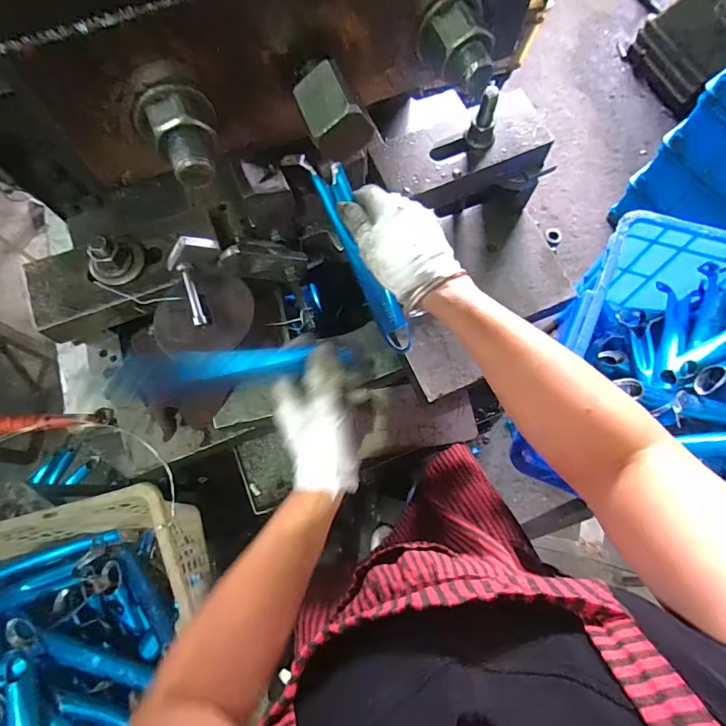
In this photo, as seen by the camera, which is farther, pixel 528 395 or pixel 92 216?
pixel 92 216

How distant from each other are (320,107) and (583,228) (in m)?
1.54

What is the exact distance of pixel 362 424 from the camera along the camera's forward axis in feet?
2.05

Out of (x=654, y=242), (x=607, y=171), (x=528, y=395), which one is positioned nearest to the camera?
(x=528, y=395)

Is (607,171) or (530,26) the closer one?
(530,26)

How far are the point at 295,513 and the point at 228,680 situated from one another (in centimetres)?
11.6

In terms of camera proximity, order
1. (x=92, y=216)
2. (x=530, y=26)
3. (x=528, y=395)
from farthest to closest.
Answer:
(x=530, y=26)
(x=92, y=216)
(x=528, y=395)

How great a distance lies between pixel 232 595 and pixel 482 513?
42.7 centimetres

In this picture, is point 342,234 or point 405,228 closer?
point 405,228

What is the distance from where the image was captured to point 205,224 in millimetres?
483

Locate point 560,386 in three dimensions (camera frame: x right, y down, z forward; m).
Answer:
(0.141, 0.017, 0.315)

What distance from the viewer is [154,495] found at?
474mm

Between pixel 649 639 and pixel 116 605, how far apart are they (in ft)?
1.93

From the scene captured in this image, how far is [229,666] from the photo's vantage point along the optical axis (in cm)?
30.6

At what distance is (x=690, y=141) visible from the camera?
1184mm

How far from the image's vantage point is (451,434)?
626 mm

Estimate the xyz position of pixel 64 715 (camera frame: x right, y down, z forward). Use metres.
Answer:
(-0.317, 0.375, 0.468)

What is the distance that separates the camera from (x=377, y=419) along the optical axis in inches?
24.92

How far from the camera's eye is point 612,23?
5.885 ft

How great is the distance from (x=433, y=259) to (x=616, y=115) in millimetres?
1787

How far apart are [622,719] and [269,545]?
0.812 feet

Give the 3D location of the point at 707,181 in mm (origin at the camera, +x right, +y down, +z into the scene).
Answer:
(945, -498, 1209)

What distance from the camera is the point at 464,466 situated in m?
0.76
